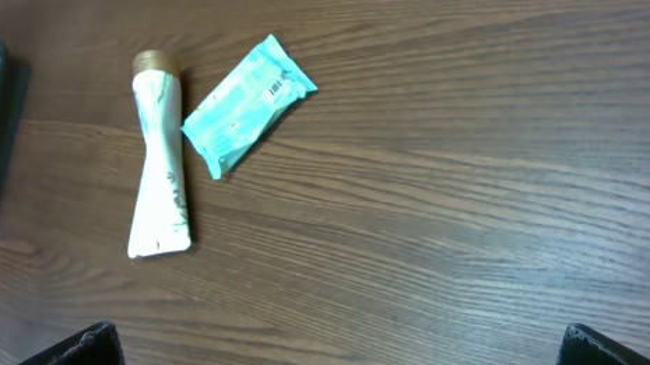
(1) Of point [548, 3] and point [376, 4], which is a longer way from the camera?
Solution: point [376, 4]
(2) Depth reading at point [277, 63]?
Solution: 44.2 cm
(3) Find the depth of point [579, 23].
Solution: 32.9 cm
